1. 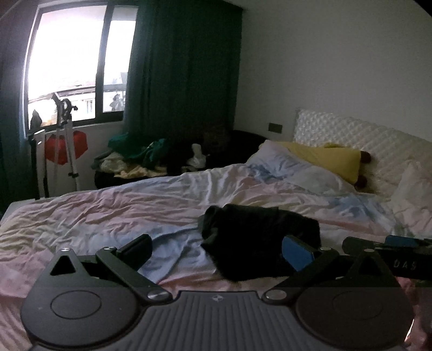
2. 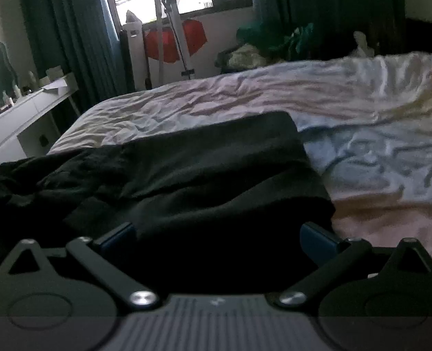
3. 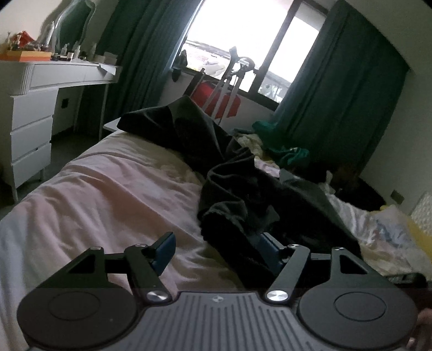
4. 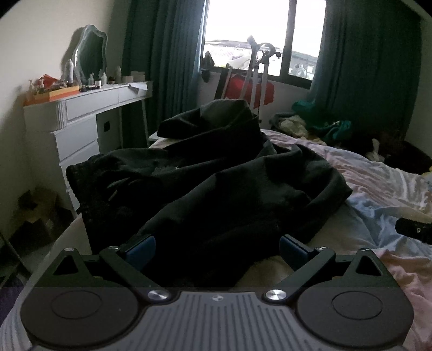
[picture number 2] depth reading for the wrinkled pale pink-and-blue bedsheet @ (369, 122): 1.3 feet
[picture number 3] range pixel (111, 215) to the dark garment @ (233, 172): 1.0 feet
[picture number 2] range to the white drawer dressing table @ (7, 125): 3.5 feet
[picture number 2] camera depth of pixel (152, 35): 4.3 feet
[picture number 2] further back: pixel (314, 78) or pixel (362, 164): pixel (314, 78)
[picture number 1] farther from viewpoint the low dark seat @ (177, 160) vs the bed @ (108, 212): the low dark seat
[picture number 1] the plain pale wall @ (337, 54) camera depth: 4.0 feet
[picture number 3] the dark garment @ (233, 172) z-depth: 1.6 feet
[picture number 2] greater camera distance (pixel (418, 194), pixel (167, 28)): pixel (167, 28)
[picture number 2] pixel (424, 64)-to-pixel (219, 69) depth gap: 3.5 feet
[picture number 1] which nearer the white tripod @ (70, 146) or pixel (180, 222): pixel (180, 222)
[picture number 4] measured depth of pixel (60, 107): 2.5 feet
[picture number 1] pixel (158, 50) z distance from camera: 5.1 feet
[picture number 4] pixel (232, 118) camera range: 1.7 feet
